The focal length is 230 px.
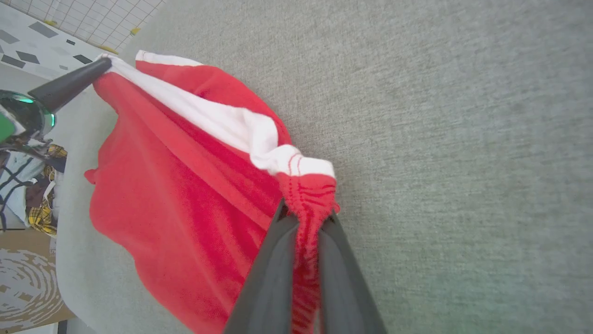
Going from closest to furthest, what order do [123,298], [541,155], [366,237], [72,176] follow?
1. [541,155]
2. [366,237]
3. [123,298]
4. [72,176]

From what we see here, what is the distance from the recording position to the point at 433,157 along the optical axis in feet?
0.31

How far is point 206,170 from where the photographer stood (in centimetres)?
15.1

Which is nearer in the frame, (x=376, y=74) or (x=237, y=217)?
(x=376, y=74)

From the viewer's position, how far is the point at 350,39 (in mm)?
124

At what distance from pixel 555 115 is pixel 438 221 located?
0.06 metres

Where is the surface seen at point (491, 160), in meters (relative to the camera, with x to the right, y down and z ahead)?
(0.074, -0.002, 0.085)

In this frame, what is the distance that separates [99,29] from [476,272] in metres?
1.36

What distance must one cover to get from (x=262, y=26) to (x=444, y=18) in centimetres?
11.7

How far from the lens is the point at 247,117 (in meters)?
0.14

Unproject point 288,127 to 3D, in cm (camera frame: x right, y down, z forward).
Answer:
(-0.5, -2.3, 13.9)

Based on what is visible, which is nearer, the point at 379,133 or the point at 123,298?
the point at 379,133

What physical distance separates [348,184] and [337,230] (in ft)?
0.14

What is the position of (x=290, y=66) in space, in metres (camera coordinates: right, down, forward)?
(-0.003, -0.062, 0.144)

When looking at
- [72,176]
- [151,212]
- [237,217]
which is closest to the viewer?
[237,217]

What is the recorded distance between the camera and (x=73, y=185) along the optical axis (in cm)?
39.0

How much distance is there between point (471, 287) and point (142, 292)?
0.27m

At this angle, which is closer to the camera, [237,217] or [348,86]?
[348,86]

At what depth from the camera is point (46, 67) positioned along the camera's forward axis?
1114 millimetres

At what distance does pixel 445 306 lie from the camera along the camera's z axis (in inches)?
3.50

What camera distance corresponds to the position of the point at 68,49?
101.3 cm

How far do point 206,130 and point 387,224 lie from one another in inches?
5.03

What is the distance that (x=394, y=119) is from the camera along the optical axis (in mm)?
106
